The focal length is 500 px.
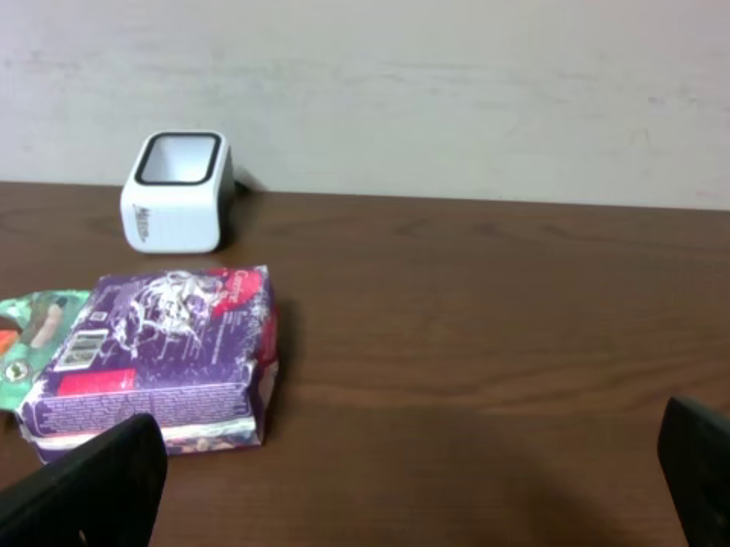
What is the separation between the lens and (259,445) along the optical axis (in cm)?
29.5

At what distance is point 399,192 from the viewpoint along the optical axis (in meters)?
0.612

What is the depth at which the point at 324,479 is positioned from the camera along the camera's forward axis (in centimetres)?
27.5

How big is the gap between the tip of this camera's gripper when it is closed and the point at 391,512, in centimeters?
18.6

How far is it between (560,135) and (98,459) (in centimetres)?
58.2

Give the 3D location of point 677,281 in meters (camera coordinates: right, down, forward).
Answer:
(0.296, 0.008, 0.445)

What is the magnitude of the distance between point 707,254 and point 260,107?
514mm

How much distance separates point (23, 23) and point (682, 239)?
75.3cm

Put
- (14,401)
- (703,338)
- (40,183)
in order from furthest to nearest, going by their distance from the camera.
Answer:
(40,183), (703,338), (14,401)

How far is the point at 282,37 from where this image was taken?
53.4 cm

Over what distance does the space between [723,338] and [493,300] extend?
0.184m

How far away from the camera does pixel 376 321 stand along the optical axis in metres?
0.396

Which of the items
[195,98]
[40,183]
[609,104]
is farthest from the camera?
[40,183]

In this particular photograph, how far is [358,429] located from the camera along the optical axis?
0.305 metres

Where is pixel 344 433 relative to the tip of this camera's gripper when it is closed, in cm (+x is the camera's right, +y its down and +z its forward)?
(-1.9, 6.3, 20.7)

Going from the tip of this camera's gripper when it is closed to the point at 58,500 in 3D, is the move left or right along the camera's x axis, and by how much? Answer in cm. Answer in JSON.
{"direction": "left", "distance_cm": 4.9}

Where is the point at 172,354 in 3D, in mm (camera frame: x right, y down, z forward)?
(-105, 45, 278)

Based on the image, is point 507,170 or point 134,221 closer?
point 134,221

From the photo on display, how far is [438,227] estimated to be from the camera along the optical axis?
0.542 meters

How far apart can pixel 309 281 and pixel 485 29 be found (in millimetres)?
326

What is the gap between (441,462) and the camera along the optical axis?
282 mm

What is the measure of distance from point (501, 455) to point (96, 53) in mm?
581

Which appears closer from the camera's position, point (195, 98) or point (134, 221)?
point (134, 221)

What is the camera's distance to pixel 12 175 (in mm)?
645

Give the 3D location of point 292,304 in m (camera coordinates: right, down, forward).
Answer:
(-0.059, 0.026, 0.418)

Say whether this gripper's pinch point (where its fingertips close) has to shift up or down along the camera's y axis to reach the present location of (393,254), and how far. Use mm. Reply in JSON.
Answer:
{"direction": "up", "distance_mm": 53}

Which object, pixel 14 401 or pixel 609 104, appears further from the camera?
pixel 609 104
